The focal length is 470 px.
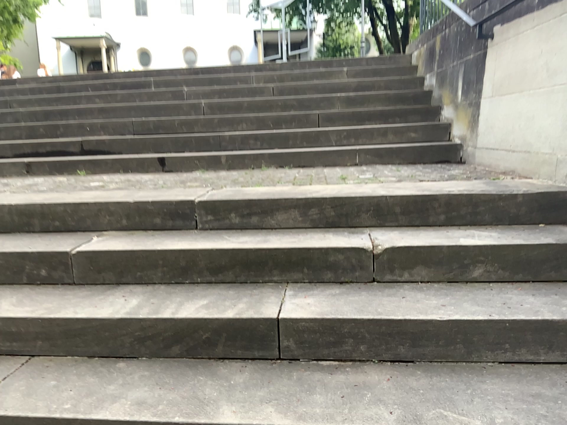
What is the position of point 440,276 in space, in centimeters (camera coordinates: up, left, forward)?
(-24, -60, 177)

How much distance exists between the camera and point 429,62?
14.5 ft

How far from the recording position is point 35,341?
1685mm

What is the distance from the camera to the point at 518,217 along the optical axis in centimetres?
197

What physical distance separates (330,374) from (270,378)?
19 centimetres

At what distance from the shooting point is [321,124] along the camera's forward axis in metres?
4.23

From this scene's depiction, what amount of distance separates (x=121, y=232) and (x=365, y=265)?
1193 millimetres

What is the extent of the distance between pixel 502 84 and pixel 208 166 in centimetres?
219

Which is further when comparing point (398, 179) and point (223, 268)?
point (398, 179)

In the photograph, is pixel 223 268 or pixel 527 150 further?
pixel 527 150

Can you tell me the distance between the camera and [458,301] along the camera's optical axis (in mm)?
1574

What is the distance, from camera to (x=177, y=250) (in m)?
2.06

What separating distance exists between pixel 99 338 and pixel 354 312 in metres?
0.89

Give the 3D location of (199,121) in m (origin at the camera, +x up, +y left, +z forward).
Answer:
(0.89, 0.77, 4.61)

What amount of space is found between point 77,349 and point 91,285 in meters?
0.28

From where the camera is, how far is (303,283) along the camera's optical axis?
1761mm

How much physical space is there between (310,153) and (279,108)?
0.99 metres

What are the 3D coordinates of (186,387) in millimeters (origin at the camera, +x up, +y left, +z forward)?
(-527, 279, 1427)

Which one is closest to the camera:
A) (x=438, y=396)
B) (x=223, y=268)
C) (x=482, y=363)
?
(x=438, y=396)

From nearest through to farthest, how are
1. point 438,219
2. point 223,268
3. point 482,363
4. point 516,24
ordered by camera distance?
point 482,363
point 223,268
point 438,219
point 516,24

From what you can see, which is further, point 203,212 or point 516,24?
point 516,24

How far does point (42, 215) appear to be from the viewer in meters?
2.42

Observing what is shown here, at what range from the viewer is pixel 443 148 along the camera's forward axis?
358cm
